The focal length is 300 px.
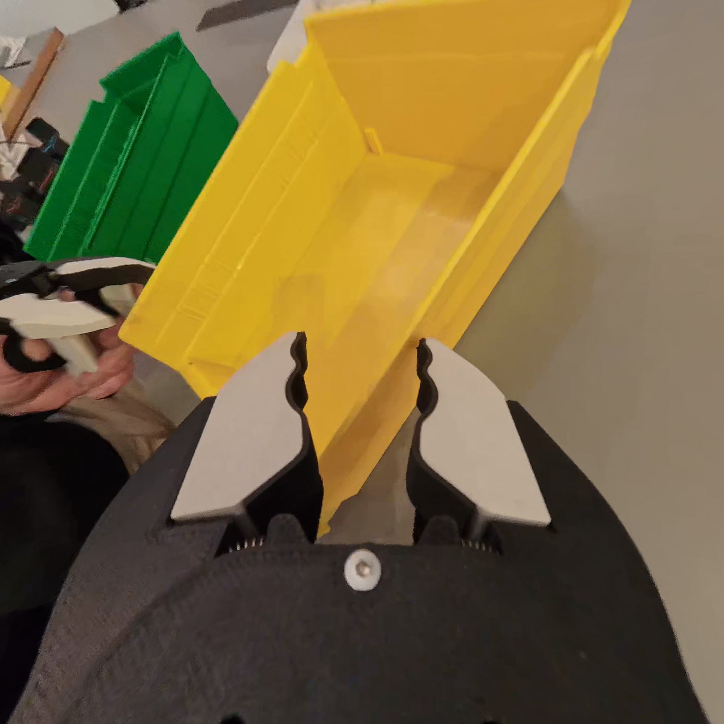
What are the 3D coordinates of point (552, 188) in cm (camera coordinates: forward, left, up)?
(18.8, -11.8, 10.8)

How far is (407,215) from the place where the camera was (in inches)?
10.29

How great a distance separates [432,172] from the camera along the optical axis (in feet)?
0.854

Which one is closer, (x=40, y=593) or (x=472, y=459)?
(x=472, y=459)

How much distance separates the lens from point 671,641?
4.6 cm

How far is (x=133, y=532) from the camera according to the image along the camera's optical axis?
0.058 m

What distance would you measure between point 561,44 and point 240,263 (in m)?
0.247

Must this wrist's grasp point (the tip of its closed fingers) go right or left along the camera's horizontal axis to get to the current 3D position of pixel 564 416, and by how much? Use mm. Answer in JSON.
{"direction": "right", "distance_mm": 120}

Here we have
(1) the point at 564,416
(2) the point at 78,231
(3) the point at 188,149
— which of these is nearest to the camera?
(1) the point at 564,416

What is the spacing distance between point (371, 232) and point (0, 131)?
1.749 m

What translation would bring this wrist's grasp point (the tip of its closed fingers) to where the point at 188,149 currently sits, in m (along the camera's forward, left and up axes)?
(0.236, 0.218, 0.255)

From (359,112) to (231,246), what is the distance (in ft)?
0.528

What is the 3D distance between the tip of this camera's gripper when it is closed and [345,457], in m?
0.059

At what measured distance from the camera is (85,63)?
1.004 meters

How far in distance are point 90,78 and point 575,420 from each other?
59.45 inches

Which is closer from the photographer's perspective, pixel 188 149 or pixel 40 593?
pixel 40 593

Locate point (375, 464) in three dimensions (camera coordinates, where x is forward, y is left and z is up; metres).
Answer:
(0.205, -0.009, -0.069)

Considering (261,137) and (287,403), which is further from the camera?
(261,137)

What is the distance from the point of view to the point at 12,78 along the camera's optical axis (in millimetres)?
1474

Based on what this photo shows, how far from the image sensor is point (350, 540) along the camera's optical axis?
0.219 meters

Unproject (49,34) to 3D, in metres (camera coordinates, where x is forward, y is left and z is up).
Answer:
(1.315, 1.353, 1.416)

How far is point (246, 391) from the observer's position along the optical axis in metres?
0.092

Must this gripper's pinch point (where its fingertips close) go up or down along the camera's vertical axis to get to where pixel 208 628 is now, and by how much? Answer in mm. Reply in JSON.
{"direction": "down", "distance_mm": 47}

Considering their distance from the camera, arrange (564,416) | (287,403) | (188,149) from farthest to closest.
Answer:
1. (188,149)
2. (564,416)
3. (287,403)

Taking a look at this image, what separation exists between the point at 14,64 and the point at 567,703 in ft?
9.165

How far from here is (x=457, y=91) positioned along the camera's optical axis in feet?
0.650

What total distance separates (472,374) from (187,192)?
448mm
